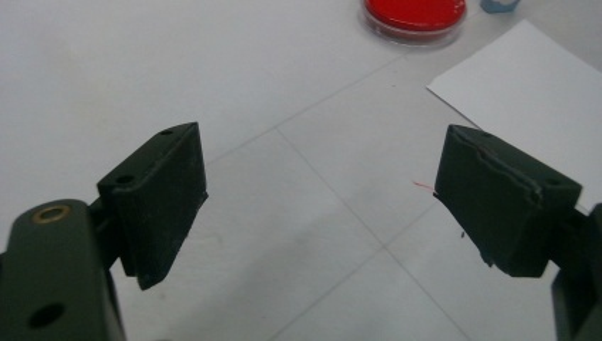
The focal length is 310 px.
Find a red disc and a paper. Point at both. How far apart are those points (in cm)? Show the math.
Red disc: at (423, 16), depth ≈ 22.4 cm
Paper: at (523, 88), depth ≈ 20.1 cm
Gap in the image plane ≈ 8.2 cm
Depth gap = 22.4 - 20.1 = 2.3 cm
Distance = √(gap in the image plane² + depth gap²) = √(8.2² + 2.3²) = 8.5 cm
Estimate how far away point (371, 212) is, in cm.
15.6
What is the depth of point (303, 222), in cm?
15.3
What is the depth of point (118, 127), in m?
0.186
